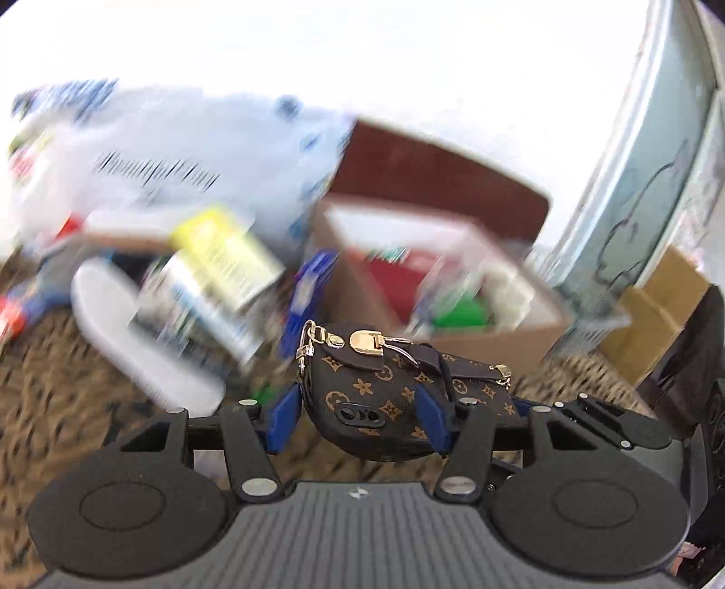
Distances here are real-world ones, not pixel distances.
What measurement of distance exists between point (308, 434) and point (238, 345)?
0.114 metres

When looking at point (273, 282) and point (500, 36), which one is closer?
point (273, 282)

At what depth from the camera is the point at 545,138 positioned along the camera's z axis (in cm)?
56.6

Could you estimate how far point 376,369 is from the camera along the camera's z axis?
15.4 cm

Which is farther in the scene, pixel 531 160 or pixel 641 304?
pixel 641 304

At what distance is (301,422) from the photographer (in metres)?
0.300

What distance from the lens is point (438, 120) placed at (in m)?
0.472

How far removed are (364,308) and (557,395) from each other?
36.3cm

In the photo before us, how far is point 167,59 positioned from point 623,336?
169.2cm

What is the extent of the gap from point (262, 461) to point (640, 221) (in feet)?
4.707

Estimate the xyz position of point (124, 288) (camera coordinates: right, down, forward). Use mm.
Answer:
(-252, -20, 301)

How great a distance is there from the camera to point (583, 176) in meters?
0.679

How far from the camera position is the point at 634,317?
42.72 inches

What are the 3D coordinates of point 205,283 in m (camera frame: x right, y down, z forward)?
(-0.158, -0.024, 0.326)

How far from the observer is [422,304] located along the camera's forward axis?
34.8 cm

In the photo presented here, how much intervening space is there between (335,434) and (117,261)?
13.74 inches

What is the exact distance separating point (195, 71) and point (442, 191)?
0.412m

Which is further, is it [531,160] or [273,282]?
[531,160]

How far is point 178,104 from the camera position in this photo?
302 millimetres

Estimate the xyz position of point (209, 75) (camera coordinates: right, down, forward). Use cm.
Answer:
(-18.2, -28.3, 31.1)

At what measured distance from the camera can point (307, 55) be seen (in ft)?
1.129

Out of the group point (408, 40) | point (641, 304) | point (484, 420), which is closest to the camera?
point (484, 420)

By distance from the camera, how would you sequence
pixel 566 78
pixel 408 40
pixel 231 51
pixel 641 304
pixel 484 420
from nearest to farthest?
pixel 484 420, pixel 231 51, pixel 408 40, pixel 566 78, pixel 641 304
